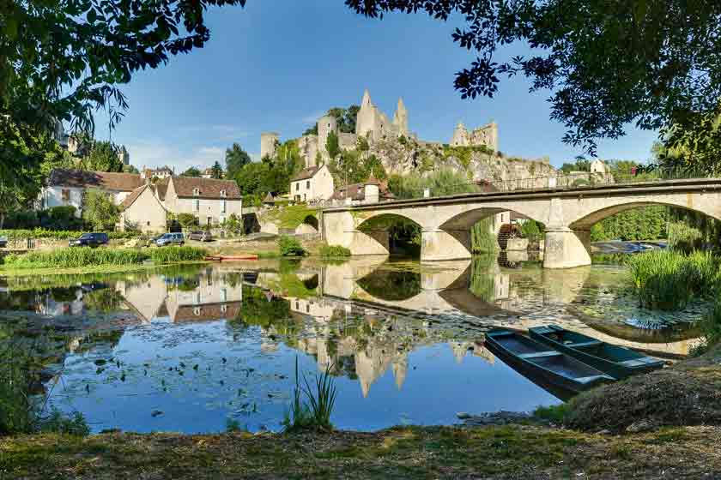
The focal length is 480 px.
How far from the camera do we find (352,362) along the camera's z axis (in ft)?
31.1

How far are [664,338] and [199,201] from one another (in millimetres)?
52097

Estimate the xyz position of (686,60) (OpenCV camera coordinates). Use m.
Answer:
(3.87, -2.14, 5.71)

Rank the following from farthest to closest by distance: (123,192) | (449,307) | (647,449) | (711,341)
1. (123,192)
2. (449,307)
3. (711,341)
4. (647,449)

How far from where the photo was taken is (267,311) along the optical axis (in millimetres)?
15461

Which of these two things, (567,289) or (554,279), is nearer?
(567,289)

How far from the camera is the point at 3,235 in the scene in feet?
122

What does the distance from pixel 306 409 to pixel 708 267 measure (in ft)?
53.8

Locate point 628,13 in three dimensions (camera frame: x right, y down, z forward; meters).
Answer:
(2.83, -2.39, 5.06)

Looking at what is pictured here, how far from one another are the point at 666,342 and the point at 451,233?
29529 mm

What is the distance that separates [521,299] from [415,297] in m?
4.08

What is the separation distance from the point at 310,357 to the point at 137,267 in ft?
80.6

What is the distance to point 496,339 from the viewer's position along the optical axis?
1073 cm

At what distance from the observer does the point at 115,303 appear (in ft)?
54.7

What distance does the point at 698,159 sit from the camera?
6.93 metres

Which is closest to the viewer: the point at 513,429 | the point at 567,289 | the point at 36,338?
the point at 513,429

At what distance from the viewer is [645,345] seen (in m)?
10.7

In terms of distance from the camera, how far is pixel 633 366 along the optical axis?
7.59 meters

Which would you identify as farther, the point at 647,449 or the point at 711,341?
the point at 711,341

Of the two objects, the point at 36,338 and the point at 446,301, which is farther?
the point at 446,301

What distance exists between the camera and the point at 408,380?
27.9ft

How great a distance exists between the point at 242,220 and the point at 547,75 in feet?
179

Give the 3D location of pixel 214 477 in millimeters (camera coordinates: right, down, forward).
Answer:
(-1131, 1834, 3711)
